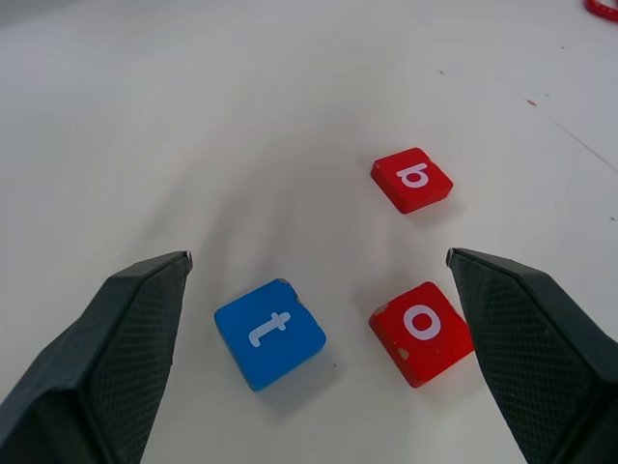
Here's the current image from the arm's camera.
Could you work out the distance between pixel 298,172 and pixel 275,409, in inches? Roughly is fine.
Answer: I'd say 4 in.
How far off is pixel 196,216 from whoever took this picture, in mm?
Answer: 174 mm from the camera.
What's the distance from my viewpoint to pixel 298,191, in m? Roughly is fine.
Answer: The depth is 0.19 m.
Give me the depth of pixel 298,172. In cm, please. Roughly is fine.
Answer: That's 19 cm.
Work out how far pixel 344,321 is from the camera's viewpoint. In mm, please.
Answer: That's 151 mm.
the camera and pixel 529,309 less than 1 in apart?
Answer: No.
